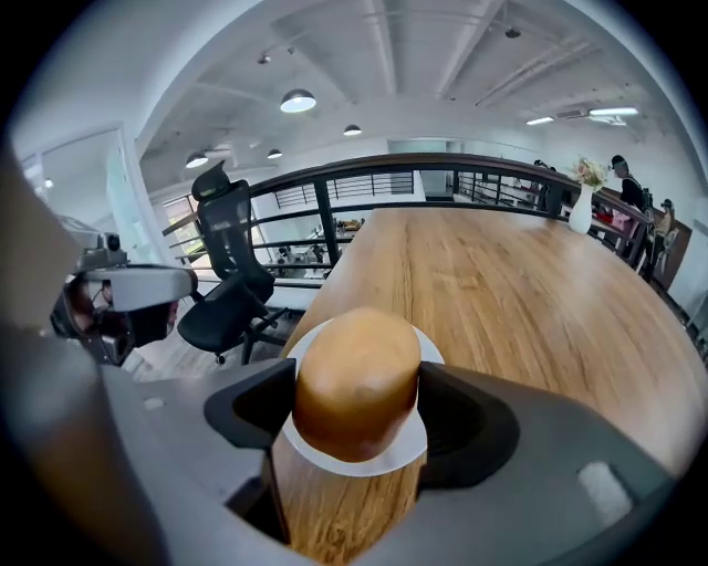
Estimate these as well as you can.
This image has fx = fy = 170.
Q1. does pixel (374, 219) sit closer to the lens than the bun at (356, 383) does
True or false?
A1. false

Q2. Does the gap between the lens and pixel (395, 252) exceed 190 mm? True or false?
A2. true

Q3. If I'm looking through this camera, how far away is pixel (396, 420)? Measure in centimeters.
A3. About 6.7 cm.

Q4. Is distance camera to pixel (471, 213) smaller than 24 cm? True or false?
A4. false

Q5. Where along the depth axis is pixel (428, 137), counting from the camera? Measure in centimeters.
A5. 448.5 cm.

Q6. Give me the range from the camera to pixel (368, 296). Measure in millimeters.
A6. Looks like 239 mm.

